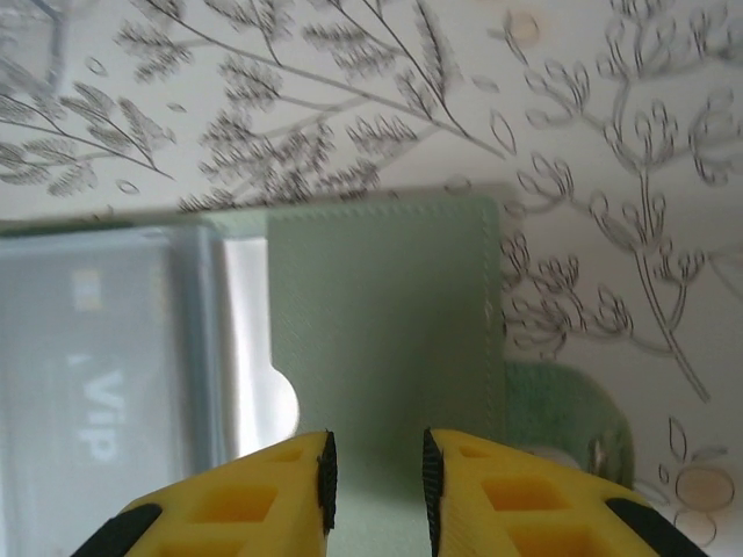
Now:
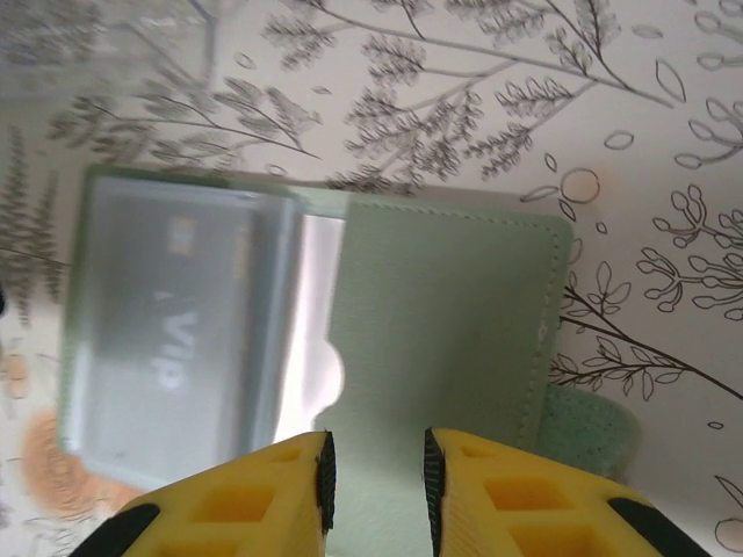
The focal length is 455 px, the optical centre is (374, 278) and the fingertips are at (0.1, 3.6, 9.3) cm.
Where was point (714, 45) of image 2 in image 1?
[540, 104]
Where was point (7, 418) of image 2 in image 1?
out of view
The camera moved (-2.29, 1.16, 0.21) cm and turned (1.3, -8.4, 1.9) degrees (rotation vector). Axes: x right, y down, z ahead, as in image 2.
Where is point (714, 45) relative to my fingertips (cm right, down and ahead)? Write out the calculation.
Match in image 1: (540, 104)
Lens distortion: small
With the camera's turn undone = (540, 104) rotated by (-1.3, 8.4, -1.9) degrees = (612, 98)
Parallax in x = 612 - 714 = -102 px
Pixels from centre = 612 - 374 = 238 px
Depth = (focal length · move right - pixels from centre · move ahead) / parallax = (455 · (-2.29) - 238 · 0.21) / (-102) = (-1041.95 - 49.98) / (-102) = -1091.93 / (-102) = 10.7 cm
Right of the camera = (x - centre x) · depth / focal length = (714 - 374) · 10.7 / 455 = 8.0 cm
Down from the camera = (y - centre y) · depth / focal length = (45 - 278) · 10.7 / 455 = -5.5 cm
From the fingertips = (right, down, depth) - fingertips = (8.0, -5.5, 10.7) - (0.1, 3.6, 9.3) = (7.9, -9.1, 1.4) cm
Between the fingers? no
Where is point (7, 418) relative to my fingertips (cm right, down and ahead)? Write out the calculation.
Match in image 1: out of view, so can't triangulate
Estimated depth ≈ 17.8 cm
Right of the camera ≈ -14.6 cm
Down from the camera ≈ 5.6 cm
From the fingertips = (right, down, depth) - fingertips = (-14.6, 5.6, 17.8) - (0.1, 3.6, 9.3) = (-14.7, 2.0, 8.5) cm
Between the fingers? no
